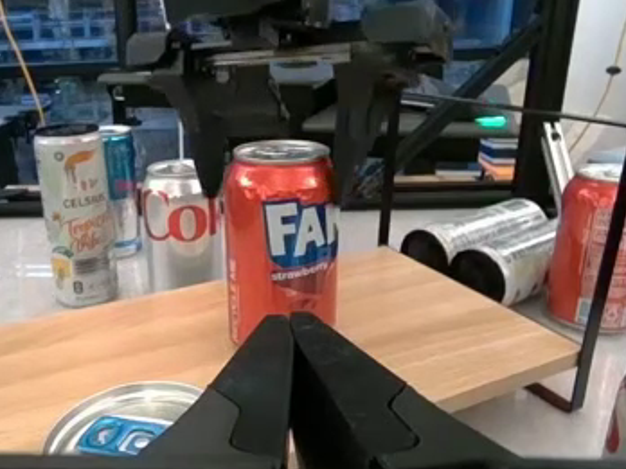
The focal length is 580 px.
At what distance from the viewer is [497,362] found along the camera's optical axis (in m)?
0.361

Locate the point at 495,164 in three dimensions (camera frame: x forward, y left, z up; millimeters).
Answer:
(927, -270, 106)

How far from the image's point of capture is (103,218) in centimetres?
48.9

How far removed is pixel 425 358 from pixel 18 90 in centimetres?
340.8

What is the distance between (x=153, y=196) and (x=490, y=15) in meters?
3.541

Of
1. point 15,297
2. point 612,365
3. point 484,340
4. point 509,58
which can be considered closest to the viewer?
point 484,340

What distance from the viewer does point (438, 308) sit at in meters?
0.424

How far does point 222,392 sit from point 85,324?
13.56 inches

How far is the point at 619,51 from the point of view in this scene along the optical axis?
3.193 m

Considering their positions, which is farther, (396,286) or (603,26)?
(603,26)

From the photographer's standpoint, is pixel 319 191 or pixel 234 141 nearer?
pixel 319 191

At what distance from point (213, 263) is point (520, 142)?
48.7 cm

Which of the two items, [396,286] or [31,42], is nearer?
[396,286]

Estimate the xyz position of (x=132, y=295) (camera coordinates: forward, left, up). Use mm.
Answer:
(520, 167, -57)

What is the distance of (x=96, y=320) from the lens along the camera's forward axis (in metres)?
0.387

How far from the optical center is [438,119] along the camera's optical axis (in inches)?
29.24

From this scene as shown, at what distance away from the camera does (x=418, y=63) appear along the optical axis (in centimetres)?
31.2

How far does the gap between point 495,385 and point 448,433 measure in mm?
299

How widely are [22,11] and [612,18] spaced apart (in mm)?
3090

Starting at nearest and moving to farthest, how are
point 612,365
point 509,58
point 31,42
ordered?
point 612,365, point 509,58, point 31,42

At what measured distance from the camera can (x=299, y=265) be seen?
0.326 meters

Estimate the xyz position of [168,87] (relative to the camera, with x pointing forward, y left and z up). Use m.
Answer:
(0.342, 0.087, 0.089)

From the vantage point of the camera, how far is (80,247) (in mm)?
479
